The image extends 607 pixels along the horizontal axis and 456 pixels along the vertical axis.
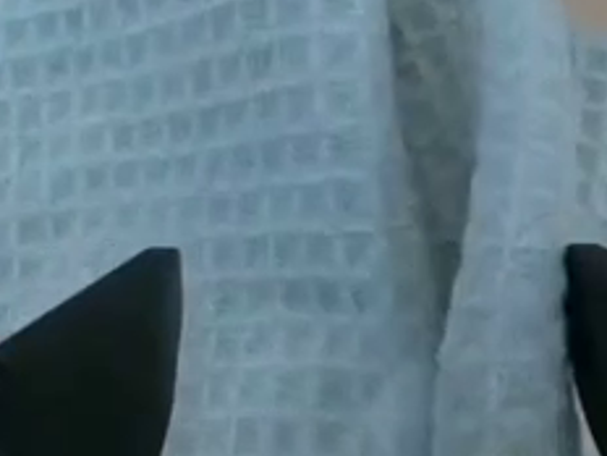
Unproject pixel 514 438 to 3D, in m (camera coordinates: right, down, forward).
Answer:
(0.026, 0.026, 0.109)

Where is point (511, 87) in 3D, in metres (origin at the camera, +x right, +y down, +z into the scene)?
(0.032, -0.021, 0.129)

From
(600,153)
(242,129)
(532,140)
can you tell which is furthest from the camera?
(600,153)

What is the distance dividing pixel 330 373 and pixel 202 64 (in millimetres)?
58

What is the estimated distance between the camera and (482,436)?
0.362 feet

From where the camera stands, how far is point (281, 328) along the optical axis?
0.472ft

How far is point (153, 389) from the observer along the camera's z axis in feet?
0.305

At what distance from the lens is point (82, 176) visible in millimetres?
160

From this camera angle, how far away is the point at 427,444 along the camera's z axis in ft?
0.447

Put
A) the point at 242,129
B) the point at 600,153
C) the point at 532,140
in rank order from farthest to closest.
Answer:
the point at 600,153, the point at 242,129, the point at 532,140

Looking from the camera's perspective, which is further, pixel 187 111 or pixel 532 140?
pixel 187 111

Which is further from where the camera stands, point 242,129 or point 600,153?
point 600,153

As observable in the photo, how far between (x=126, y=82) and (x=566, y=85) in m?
0.079

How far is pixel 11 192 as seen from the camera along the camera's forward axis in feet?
0.541

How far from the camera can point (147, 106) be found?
0.510 feet

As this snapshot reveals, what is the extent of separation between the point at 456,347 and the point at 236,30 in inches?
2.64

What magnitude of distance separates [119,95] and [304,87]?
0.038 m

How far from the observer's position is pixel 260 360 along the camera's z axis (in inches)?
5.67

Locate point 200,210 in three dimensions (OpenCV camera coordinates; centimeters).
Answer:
(-1.8, -0.3, 15.1)

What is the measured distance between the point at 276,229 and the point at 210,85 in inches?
1.12

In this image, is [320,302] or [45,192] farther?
[45,192]

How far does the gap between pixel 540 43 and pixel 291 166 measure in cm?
4.5

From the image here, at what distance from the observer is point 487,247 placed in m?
0.117
